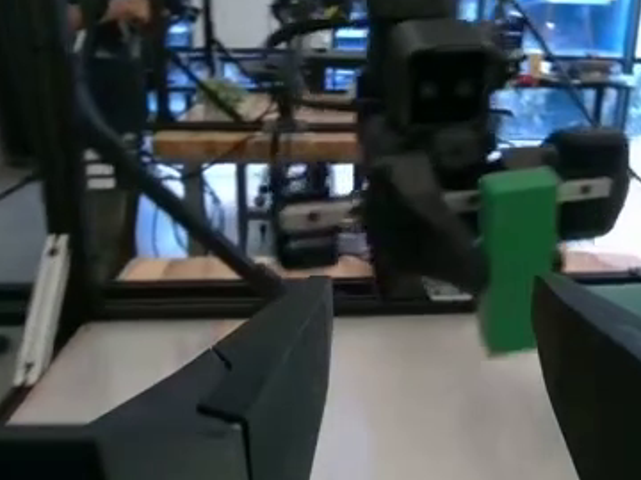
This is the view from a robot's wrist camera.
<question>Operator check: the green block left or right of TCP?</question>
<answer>right</answer>
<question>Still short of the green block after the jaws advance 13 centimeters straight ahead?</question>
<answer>no</answer>
